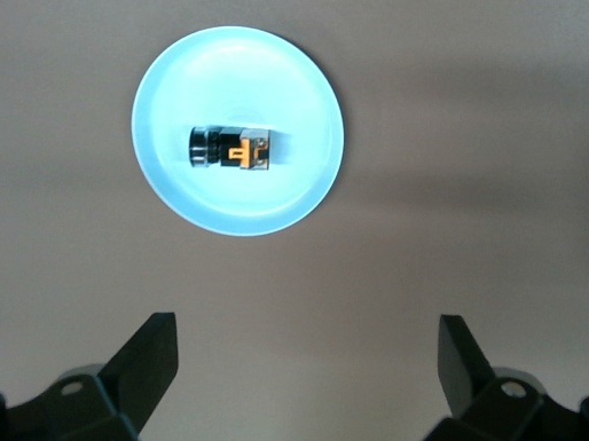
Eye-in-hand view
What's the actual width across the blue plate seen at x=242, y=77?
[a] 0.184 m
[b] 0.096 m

a

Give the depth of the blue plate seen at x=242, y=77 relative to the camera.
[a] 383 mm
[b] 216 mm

a

